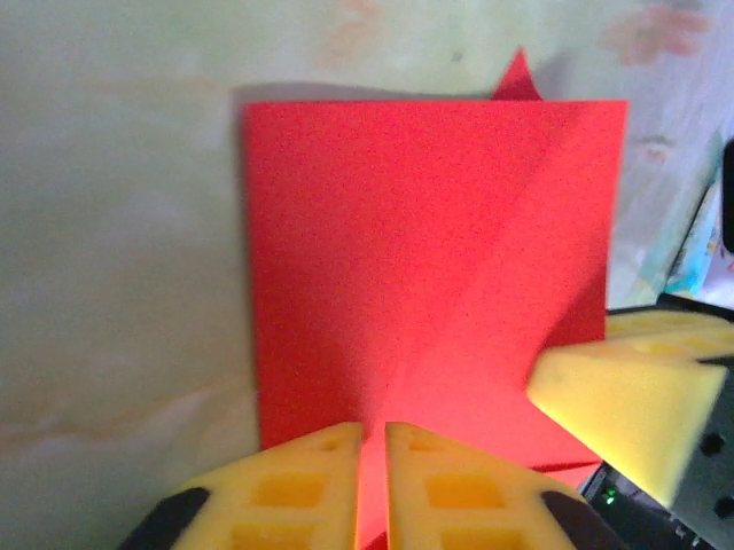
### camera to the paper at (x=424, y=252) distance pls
About 8.8 cm.

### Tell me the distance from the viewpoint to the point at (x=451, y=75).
Roughly 8.3 cm.

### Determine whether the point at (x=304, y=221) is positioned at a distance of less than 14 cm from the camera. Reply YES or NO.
YES

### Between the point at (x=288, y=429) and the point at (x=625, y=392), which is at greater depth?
The point at (x=625, y=392) is further away.

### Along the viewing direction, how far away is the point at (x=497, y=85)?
9.5 cm, roughly.

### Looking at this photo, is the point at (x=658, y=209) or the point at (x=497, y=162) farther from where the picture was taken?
The farther one is the point at (x=658, y=209).

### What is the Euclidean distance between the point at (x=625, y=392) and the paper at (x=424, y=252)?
Roughly 6.3 cm.

